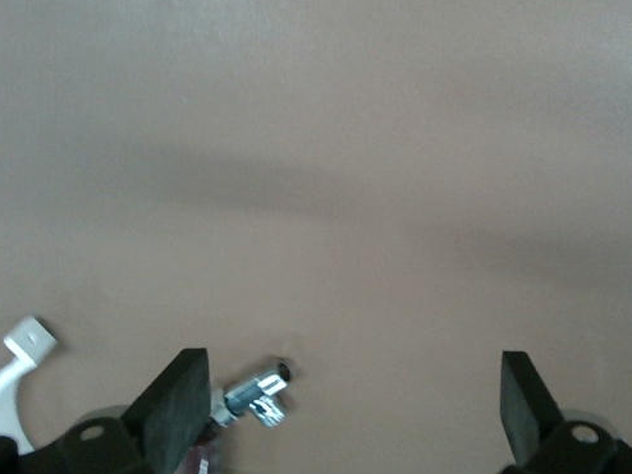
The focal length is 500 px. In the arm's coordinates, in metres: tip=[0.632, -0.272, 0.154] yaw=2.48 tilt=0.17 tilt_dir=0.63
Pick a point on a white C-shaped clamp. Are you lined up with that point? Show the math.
White C-shaped clamp: at (28, 339)
Where the gripper would land: (381, 226)
Gap right in the picture ≈ -0.248 m
Gap up in the picture ≈ -0.080 m
Picture right, in the arm's axes = (cos(yaw), sin(yaw)) = (cos(2.48), sin(2.48)) = (-0.789, 0.614)
Picture up, in the arm's axes = (-sin(yaw), cos(yaw)) = (-0.614, -0.789)
Move = gap right × picture right + gap up × picture up = -0.248 × (-0.789, 0.614) + (-0.080) × (-0.614, -0.789) = (0.245, -0.089) m
Target = tip + move = (0.632, -0.272) + (0.245, -0.089) = (0.877, -0.361) m
Distance to move = √(0.245² + (-0.089)²) = 0.261 m
Lined up (within 0.02 m)? 0.261 ≥ 0.02, so no
